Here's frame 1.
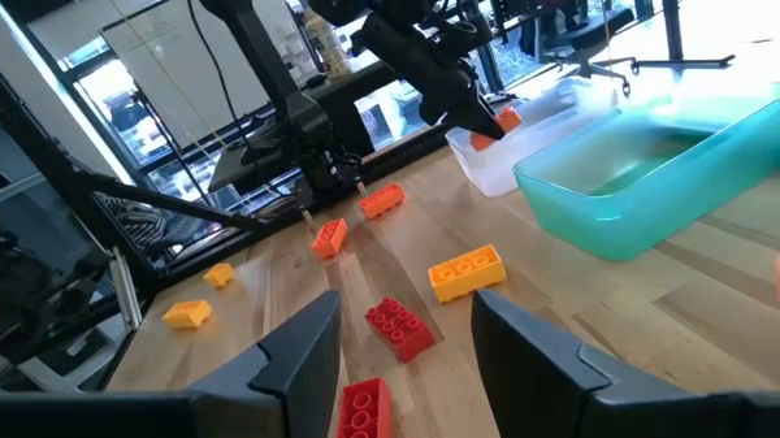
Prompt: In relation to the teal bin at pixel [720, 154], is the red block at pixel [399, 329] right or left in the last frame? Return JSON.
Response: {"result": "left"}

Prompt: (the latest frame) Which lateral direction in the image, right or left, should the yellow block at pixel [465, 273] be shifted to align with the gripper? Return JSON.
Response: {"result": "left"}

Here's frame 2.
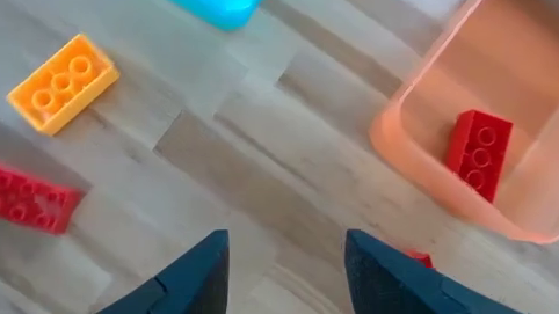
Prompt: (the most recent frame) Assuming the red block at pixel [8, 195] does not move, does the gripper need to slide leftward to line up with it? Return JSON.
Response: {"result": true}

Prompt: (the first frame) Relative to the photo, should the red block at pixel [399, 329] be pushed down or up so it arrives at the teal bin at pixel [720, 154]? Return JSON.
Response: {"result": "up"}

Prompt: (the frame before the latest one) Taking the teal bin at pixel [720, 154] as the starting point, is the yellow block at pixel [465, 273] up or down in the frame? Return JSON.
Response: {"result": "down"}

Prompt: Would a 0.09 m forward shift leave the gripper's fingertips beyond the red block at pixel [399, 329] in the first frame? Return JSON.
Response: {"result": false}

